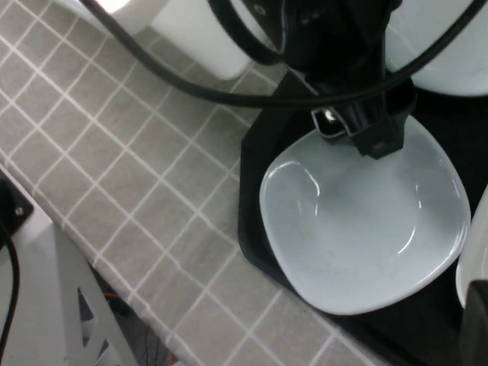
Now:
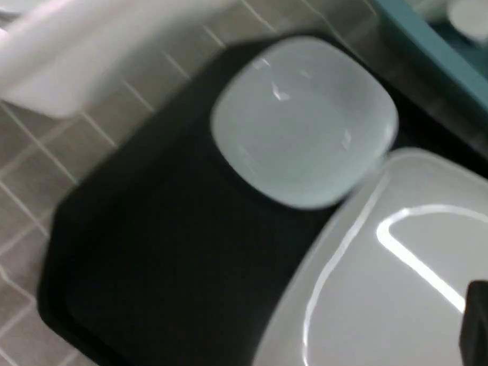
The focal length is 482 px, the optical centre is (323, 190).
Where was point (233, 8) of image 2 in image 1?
out of view
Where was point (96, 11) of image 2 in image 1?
out of view
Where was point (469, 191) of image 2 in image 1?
out of view
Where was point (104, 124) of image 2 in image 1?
[272, 72]
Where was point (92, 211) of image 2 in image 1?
[273, 141]
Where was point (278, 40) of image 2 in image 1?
out of view
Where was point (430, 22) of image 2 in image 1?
out of view
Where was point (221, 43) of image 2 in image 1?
out of view
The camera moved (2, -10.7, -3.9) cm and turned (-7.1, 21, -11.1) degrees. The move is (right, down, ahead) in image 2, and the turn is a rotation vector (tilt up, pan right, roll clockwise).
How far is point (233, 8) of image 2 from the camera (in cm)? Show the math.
Same point in image 1: out of view, so can't triangulate
Depth ≈ 40.3 cm
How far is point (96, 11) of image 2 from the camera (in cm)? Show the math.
Same point in image 1: out of view, so can't triangulate
Depth ≈ 25.0 cm
